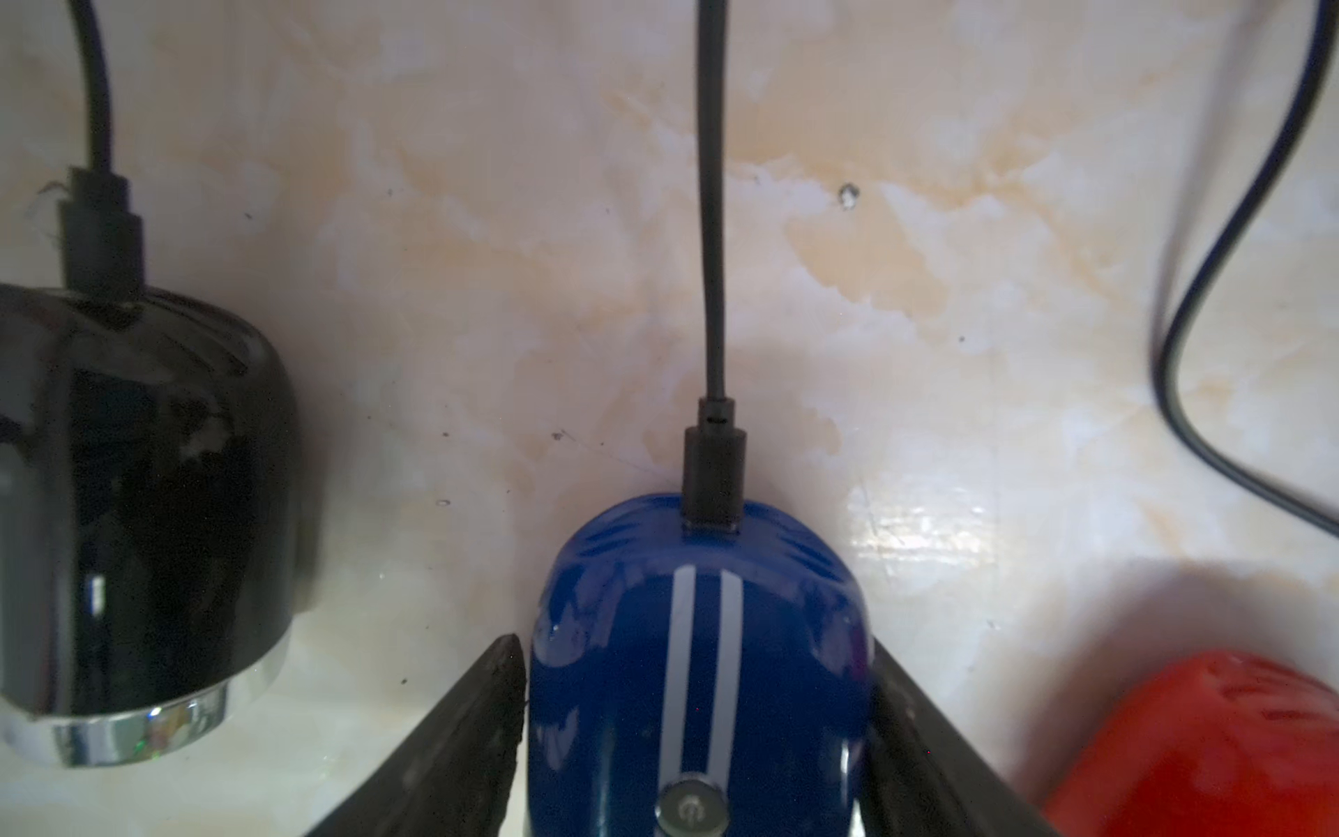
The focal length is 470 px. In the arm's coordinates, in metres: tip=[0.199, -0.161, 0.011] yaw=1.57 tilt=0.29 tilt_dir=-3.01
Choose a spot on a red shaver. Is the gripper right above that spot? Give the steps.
Red shaver: at (1202, 746)
Going straight down, the gripper lands at: (674, 667)
Gap right in the image ~ 0.088 m
Gap up in the image ~ 0.000 m
Image right, in the arm's axes = (cos(yaw), sin(yaw)) = (cos(1.57), sin(1.57)) = (0.001, 1.000)
Image up, in the arm's axes = (-sin(yaw), cos(yaw)) = (-1.000, 0.001)
Move = gap right * image right + gap up * image up = 0.088 * (0.001, 1.000) + 0.000 * (-1.000, 0.001) = (0.000, 0.088) m
Target = tip + move = (0.199, -0.161) + (0.000, 0.088) = (0.199, -0.073) m
Length of the move = sqrt(0.000**2 + 0.088**2) = 0.088 m
Lined up (within 0.02 m)? 0.088 >= 0.02, so no
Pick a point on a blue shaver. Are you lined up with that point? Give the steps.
Blue shaver: at (616, 696)
Going straight down, the gripper lands at: (674, 667)
Gap right in the image ~ -0.007 m
Gap up in the image ~ 0.016 m (measured in the arm's xy plane; from this camera angle, the point appears below the landing spot)
Image right, in the arm's axes = (cos(yaw), sin(yaw)) = (cos(1.57), sin(1.57)) = (0.001, 1.000)
Image up, in the arm's axes = (-sin(yaw), cos(yaw)) = (-1.000, 0.001)
Move = gap right * image right + gap up * image up = -0.007 * (0.001, 1.000) + 0.016 * (-1.000, 0.001) = (-0.016, -0.007) m
Target = tip + move = (0.199, -0.161) + (-0.016, -0.007) = (0.183, -0.168) m
Length of the move = sqrt((-0.016)**2 + (-0.007)**2) = 0.017 m
Lined up (within 0.02 m)? 0.017 < 0.02, so yes
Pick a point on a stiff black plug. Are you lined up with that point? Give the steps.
Stiff black plug: at (714, 471)
Going straight down, the gripper lands at: (674, 667)
Gap right in the image ~ 0.007 m
Gap up in the image ~ 0.043 m
Image right, in the arm's axes = (cos(yaw), sin(yaw)) = (cos(1.57), sin(1.57)) = (0.001, 1.000)
Image up, in the arm's axes = (-sin(yaw), cos(yaw)) = (-1.000, 0.001)
Move = gap right * image right + gap up * image up = 0.007 * (0.001, 1.000) + 0.043 * (-1.000, 0.001) = (-0.043, 0.007) m
Target = tip + move = (0.199, -0.161) + (-0.043, 0.007) = (0.156, -0.154) m
Length of the move = sqrt((-0.043)**2 + 0.007**2) = 0.044 m
Lined up (within 0.02 m)? 0.044 >= 0.02, so no
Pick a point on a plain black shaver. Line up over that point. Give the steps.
Plain black shaver: at (138, 507)
Going straight down, the gripper lands at: (674, 667)
Gap right in the image ~ -0.076 m
Gap up in the image ~ 0.041 m
Image right, in the arm's axes = (cos(yaw), sin(yaw)) = (cos(1.57), sin(1.57)) = (0.001, 1.000)
Image up, in the arm's axes = (-sin(yaw), cos(yaw)) = (-1.000, 0.001)
Move = gap right * image right + gap up * image up = -0.076 * (0.001, 1.000) + 0.041 * (-1.000, 0.001) = (-0.041, -0.076) m
Target = tip + move = (0.199, -0.161) + (-0.041, -0.076) = (0.158, -0.237) m
Length of the move = sqrt((-0.041)**2 + (-0.076)**2) = 0.086 m
Lined up before the move (within 0.02 m)? 0.086 >= 0.02, so no
